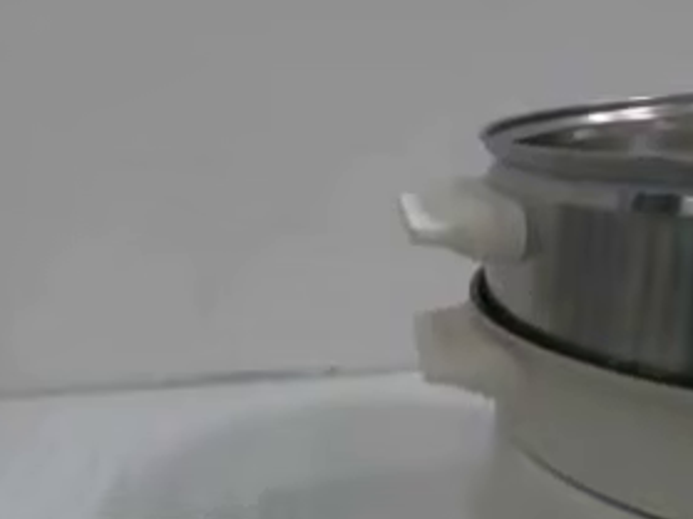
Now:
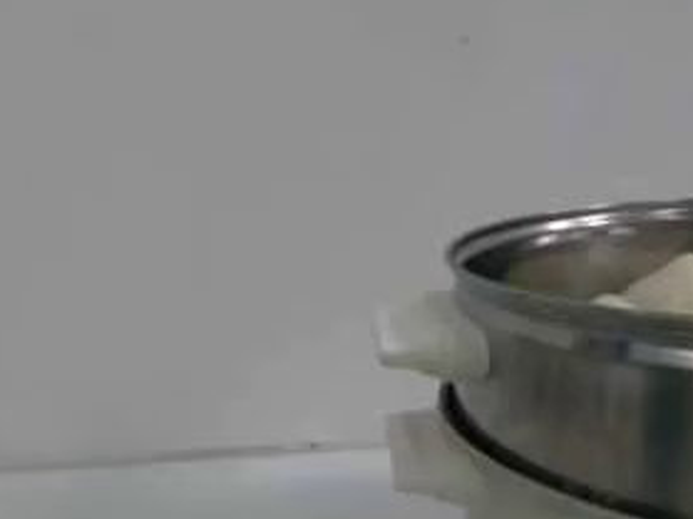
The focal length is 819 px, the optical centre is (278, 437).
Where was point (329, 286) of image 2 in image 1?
[350, 202]
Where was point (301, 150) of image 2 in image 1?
[322, 55]
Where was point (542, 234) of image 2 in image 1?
[580, 128]
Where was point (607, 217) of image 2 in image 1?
[649, 110]
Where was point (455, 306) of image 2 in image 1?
[491, 187]
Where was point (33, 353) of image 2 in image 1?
[46, 274]
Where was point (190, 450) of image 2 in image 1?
[206, 375]
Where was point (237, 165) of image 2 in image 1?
[255, 72]
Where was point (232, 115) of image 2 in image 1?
[250, 18]
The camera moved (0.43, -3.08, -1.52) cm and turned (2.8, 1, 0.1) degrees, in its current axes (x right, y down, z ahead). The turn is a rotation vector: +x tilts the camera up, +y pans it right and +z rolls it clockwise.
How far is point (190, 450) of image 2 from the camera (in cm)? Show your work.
Same point in image 1: (206, 375)
Lens distortion: small
With the camera's turn undone = (206, 375) rotated by (-2.8, -1, -0.1) degrees = (192, 415)
Shift in y = 415 − 450 = -35 px
Pixels from centre = 415 − 437 = -22 px
Depth = (focal length × move down − pixels from centre × move ahead) / shift = (819 × (-3.08) − (-22) × (-1.52)) / (-35) = (-2522.52 − 33.44) / (-35) = -2555.96 / (-35) = 73.0 cm
